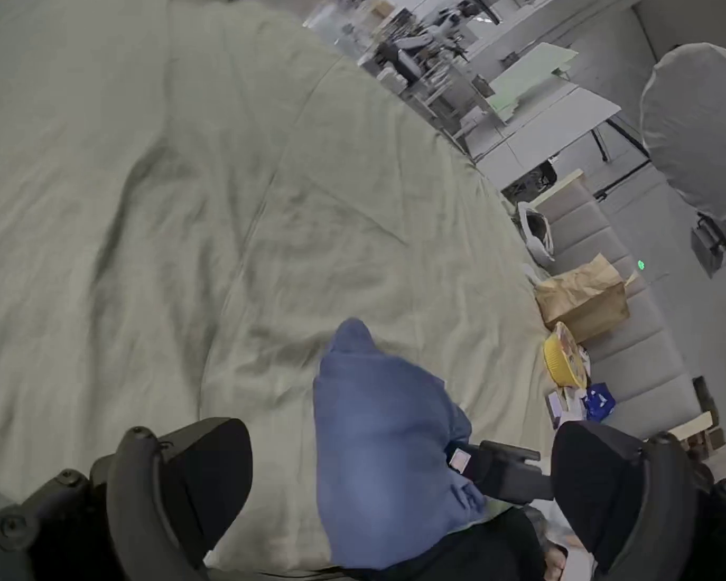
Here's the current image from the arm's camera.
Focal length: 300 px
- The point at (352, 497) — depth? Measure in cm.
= 16.4
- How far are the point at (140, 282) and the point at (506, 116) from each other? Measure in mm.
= 4215
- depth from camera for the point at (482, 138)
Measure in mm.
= 3571
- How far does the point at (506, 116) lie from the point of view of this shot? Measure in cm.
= 314.4
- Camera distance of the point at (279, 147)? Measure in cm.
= 33.5
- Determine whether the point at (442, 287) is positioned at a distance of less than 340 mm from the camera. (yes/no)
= no
